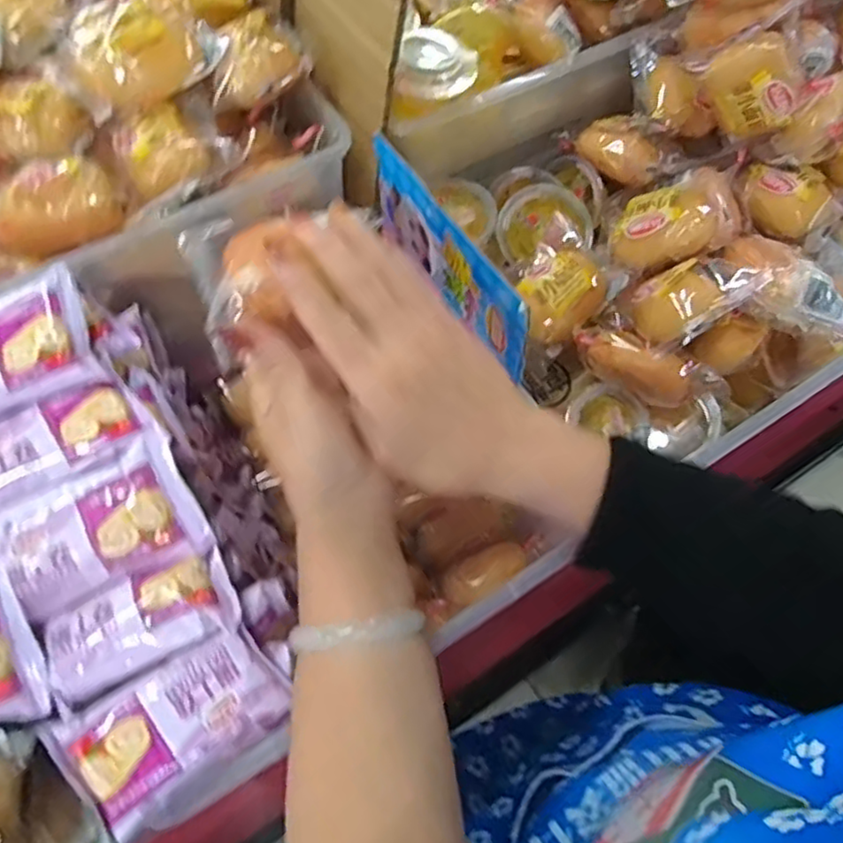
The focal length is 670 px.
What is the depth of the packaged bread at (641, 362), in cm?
46.5
